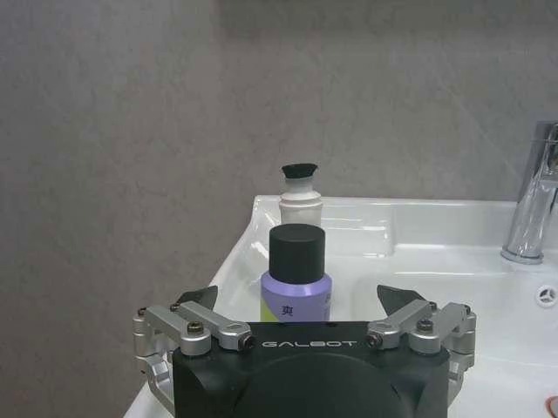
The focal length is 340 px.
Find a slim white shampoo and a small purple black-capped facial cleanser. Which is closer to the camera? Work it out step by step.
Slim white shampoo: at (299, 198), depth ≈ 29.5 cm
Small purple black-capped facial cleanser: at (296, 277), depth ≈ 19.7 cm
Comparison: 19.7 < 29.5
Answer: small purple black-capped facial cleanser
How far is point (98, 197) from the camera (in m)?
0.599
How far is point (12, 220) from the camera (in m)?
0.629
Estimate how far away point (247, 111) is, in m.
0.537
